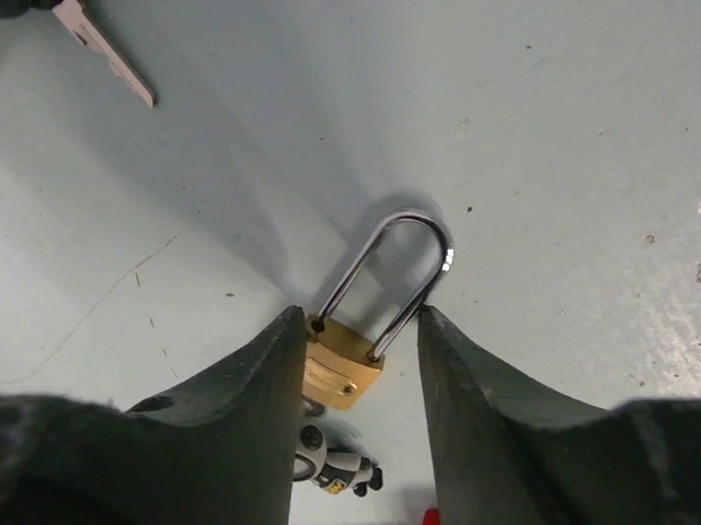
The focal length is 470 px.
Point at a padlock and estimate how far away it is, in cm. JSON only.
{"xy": [343, 366], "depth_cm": 15.3}
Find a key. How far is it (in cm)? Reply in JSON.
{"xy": [82, 30], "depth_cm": 12.2}
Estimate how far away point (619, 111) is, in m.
0.11
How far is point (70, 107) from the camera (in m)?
0.14
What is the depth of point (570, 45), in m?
0.10
